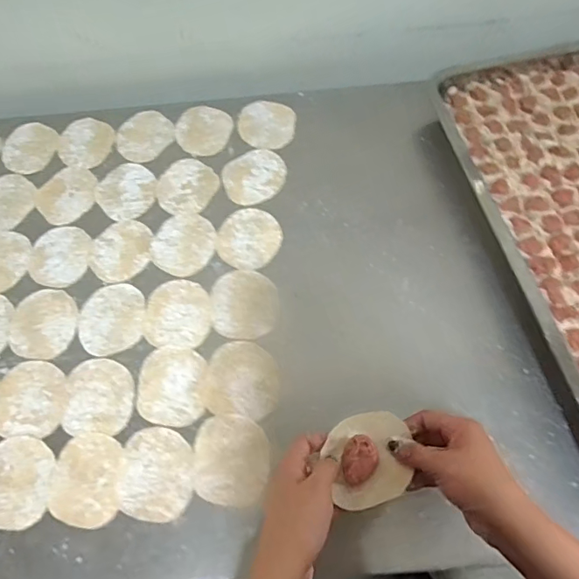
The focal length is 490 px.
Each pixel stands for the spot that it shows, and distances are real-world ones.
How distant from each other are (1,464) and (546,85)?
775mm

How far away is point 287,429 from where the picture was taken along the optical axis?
49.5cm

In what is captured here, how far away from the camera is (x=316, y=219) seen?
1.983ft

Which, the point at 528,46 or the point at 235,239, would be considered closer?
the point at 235,239

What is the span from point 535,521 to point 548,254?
0.970 feet

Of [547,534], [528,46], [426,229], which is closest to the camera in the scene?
[547,534]

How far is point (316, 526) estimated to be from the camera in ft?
1.17

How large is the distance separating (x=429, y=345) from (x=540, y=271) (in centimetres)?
14.2

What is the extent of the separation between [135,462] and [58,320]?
0.626 feet

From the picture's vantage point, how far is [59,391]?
528 millimetres

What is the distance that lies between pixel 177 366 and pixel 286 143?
1.080 ft

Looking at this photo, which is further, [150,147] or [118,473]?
[150,147]

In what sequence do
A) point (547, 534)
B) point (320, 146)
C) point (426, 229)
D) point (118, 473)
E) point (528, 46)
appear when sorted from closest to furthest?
point (547, 534) → point (118, 473) → point (426, 229) → point (320, 146) → point (528, 46)

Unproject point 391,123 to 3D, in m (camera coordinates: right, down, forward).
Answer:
(0.132, -0.214, 0.635)

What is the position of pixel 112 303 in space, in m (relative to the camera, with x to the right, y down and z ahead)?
(-0.206, 0.017, 0.570)

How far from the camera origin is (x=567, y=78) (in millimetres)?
638

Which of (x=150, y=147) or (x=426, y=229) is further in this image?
(x=150, y=147)

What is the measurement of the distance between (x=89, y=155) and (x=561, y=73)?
63.7 cm

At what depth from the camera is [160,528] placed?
46.6 cm

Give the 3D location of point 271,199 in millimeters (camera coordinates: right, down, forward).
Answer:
(-23, -113, 620)

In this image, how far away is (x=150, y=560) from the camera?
1.490 feet

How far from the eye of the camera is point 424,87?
0.64 metres

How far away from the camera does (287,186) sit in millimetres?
627
